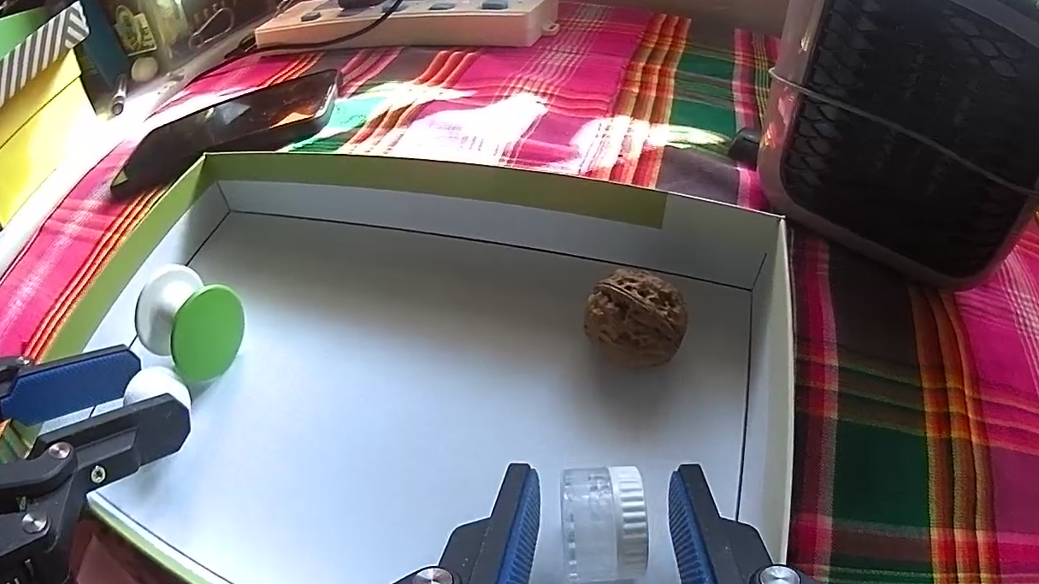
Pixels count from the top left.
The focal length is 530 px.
1. To grasp the walnut, what opening width is needed?
In reality, the walnut is 1.1 inches wide.
2. How far is the walnut from where the picture was taken?
The distance from the camera to the walnut is 5.7 inches.
